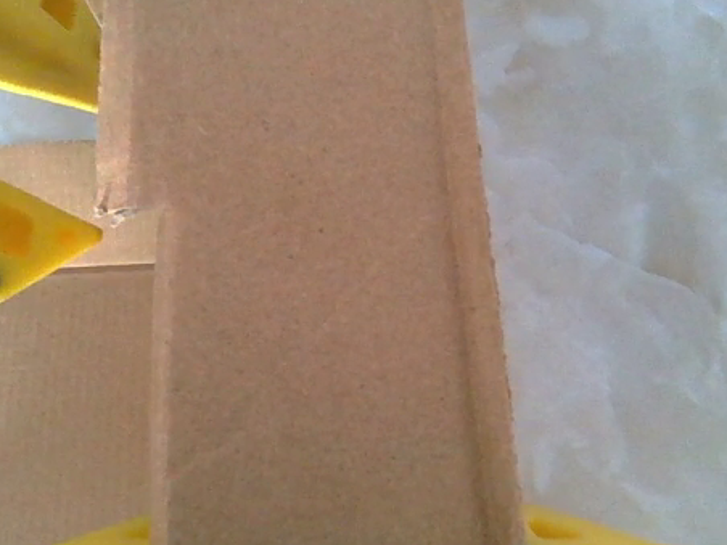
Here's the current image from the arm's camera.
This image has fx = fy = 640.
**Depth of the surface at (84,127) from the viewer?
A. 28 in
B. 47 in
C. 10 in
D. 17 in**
C

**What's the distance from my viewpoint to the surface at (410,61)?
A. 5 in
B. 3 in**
B

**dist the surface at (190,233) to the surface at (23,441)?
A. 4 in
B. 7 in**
B

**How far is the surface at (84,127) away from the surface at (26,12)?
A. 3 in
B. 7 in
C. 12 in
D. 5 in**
D

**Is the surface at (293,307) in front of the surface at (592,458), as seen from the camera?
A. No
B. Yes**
B

